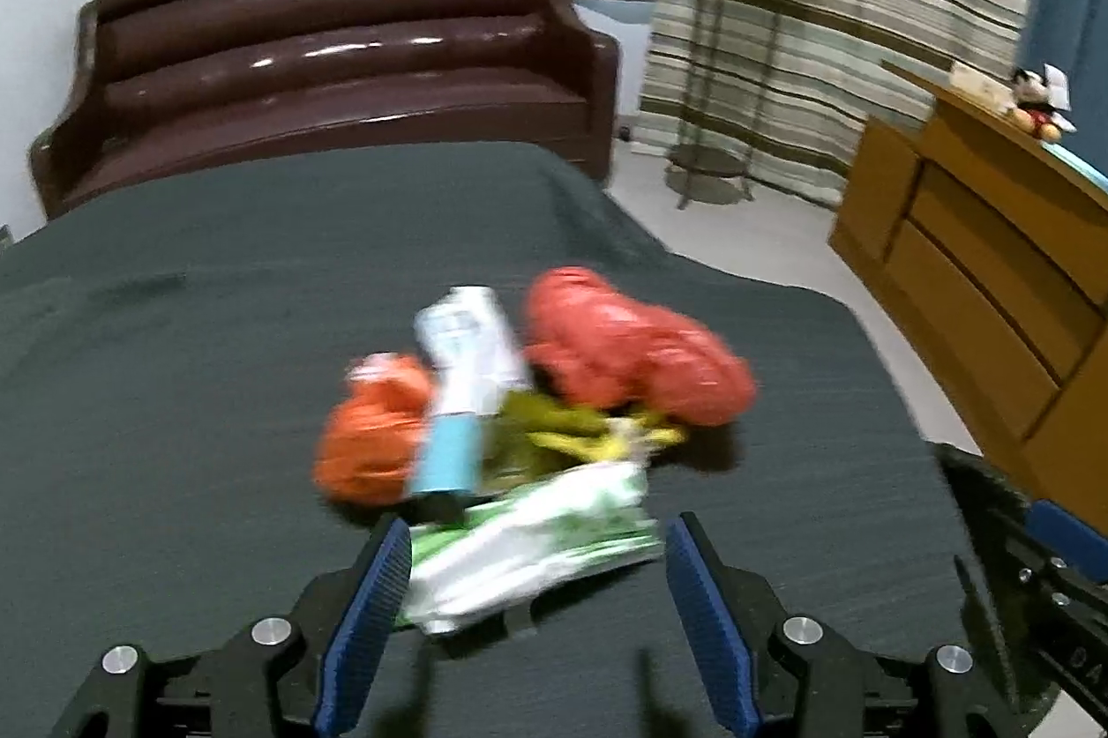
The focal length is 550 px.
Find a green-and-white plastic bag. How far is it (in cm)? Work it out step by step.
Location: (580, 523)
Endpoints: (504, 495), (539, 593)
Size in pixels = sqrt((539 - 504)^2 + (593 - 495)^2) = 104 px
True size ≈ 3.0 cm
Depth = focal length * true size / size in pixels = 550 * 3.0 / 104 = 15.9 cm
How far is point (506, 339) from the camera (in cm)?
21.1
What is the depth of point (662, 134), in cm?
199.3
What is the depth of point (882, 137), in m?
1.210
